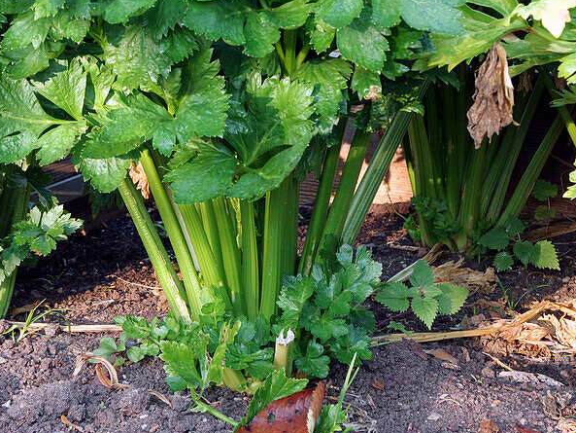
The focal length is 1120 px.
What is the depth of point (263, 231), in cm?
83.2
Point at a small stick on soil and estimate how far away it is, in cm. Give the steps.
Position in the image: (68, 328)
Edge pixels: (9, 323), (121, 330)
Apparent size = sqrt((121 - 9)^2 + (330 - 323)^2) = 112 px
Physical size ≈ 9.5 cm
Depth = focal length * physical size / apparent size = 1120 * 9.5 / 112 = 95.0 cm
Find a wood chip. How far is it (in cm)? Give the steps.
Position in the image: (529, 378)
Edge pixels: (497, 373), (563, 383)
Apparent size = sqrt((563 - 497)^2 + (383 - 373)^2) = 67 px
Physical size ≈ 5.1 cm
Depth = focal length * physical size / apparent size = 1120 * 5.1 / 67 = 85.3 cm
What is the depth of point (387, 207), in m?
1.238
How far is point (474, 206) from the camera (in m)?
1.058
